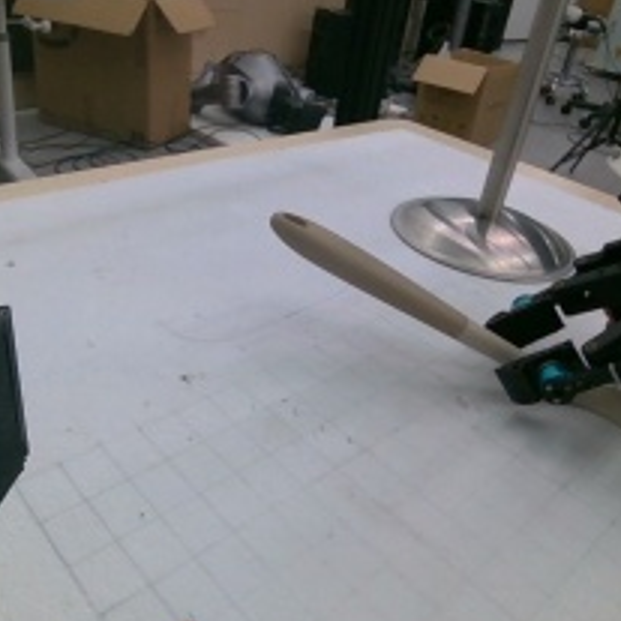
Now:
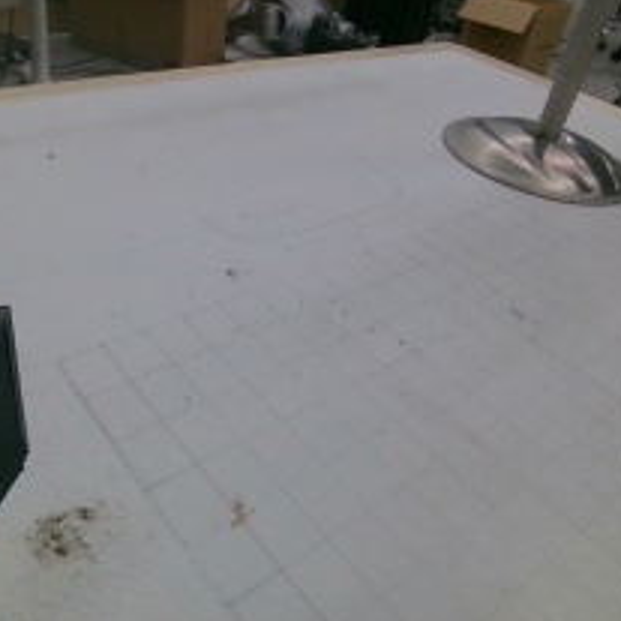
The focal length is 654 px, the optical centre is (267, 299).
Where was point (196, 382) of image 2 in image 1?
[150, 497]
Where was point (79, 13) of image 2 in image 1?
[46, 91]
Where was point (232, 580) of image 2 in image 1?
out of view
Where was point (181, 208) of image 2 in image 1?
[137, 312]
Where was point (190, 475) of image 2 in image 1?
[144, 597]
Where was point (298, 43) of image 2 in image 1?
[261, 111]
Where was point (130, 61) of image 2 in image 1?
[97, 134]
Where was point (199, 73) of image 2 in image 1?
[157, 165]
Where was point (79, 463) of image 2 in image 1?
[34, 592]
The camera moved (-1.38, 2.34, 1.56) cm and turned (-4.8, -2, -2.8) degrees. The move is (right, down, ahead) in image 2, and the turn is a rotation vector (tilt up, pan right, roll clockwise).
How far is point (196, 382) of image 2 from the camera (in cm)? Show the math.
Match in image 1: (150, 497)
Lens distortion: small
With the camera's turn undone = (150, 497) rotated by (4.8, 2, 2.8) degrees = (168, 432)
Shift in y = 432 - 382 = 50 px
Pixels from centre = 432 - 299 = 133 px
Depth = (focal length × move down - pixels from centre × move ahead) / shift = (654 × 2.34 - 133 × 1.56) / 50 = (1530.36 - 207.48) / 50 = 1322.88 / 50 = 26.5 cm
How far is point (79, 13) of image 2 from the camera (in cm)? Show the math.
Match in image 1: (46, 91)
Lens distortion: small
With the camera's turn undone = (46, 91) rotated by (4.8, 2, 2.8) degrees = (77, 21)
Shift in y = 21 - 13 = 8 px, too small to triangulate
Depth by eye ≈ 229.2 cm
